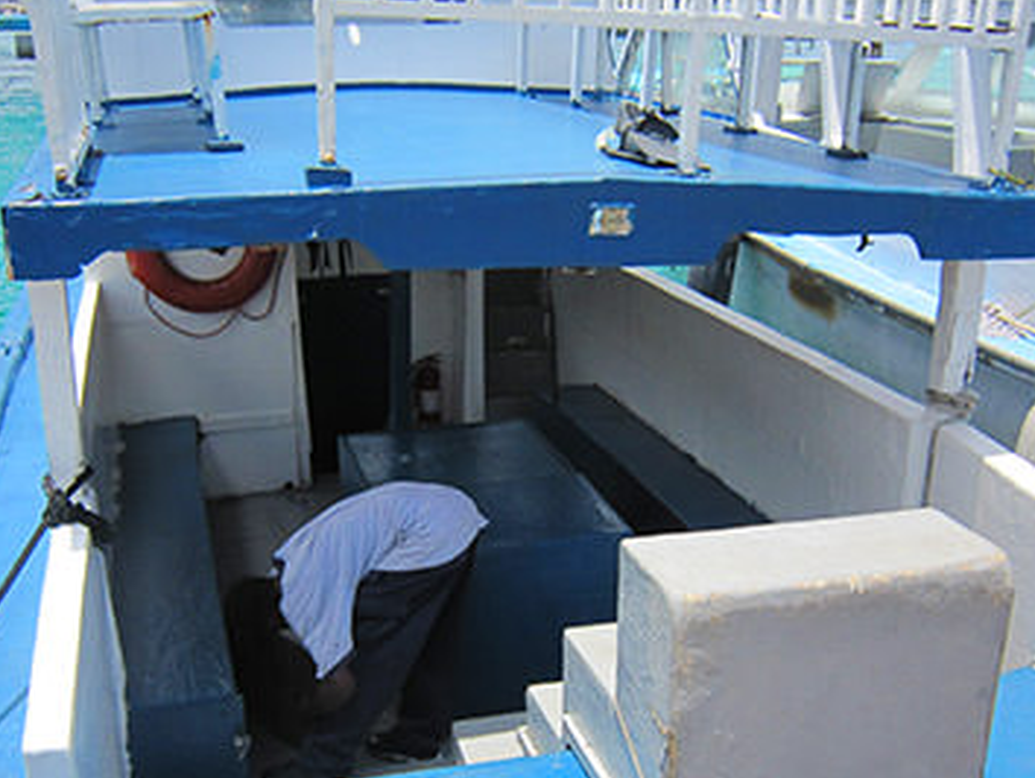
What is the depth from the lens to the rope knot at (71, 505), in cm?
315.6
